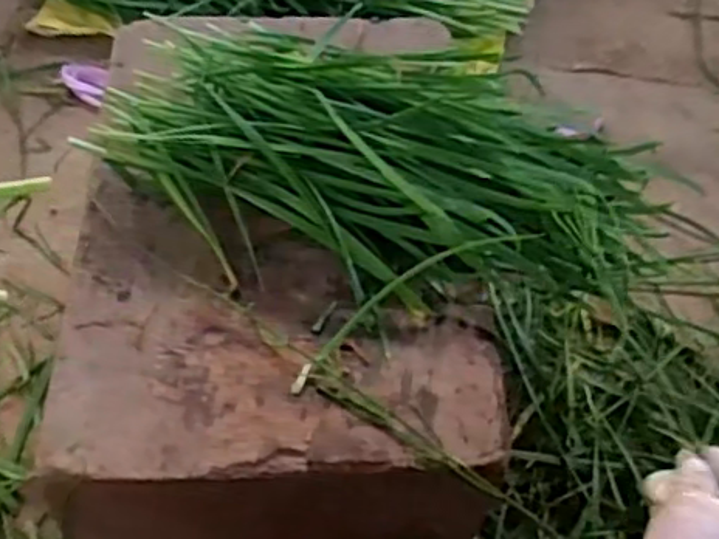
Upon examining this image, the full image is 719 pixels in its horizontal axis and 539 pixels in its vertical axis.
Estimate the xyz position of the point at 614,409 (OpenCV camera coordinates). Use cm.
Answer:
(22.4, 12.3, 78.6)

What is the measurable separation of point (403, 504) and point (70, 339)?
0.817ft

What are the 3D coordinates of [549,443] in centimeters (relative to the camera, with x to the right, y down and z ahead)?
(16.3, 15.0, 76.6)

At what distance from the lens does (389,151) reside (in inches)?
24.84

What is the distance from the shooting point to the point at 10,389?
77.4 cm

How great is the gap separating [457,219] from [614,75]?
0.540m

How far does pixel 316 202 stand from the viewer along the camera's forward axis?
1.974 feet

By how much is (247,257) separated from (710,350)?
470 millimetres

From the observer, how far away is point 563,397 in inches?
31.29

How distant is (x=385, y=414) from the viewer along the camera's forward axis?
0.560m

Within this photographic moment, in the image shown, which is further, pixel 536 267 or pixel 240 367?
pixel 536 267

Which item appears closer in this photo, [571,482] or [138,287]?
[138,287]

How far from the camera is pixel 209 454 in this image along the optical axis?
0.537 meters

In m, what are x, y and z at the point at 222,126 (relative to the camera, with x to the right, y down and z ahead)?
(-0.096, -0.100, 0.612)

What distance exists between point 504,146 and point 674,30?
0.614 meters

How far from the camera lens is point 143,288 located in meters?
0.605

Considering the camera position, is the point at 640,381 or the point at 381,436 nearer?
the point at 381,436

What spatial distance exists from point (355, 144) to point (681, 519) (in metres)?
0.320

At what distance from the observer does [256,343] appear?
1.917 feet

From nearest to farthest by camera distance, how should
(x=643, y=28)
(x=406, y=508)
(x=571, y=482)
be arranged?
(x=406, y=508)
(x=571, y=482)
(x=643, y=28)

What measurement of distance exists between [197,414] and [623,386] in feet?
1.381

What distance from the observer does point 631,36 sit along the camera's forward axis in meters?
1.128

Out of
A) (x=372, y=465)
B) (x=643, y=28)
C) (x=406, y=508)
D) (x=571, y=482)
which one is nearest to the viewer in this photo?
(x=372, y=465)
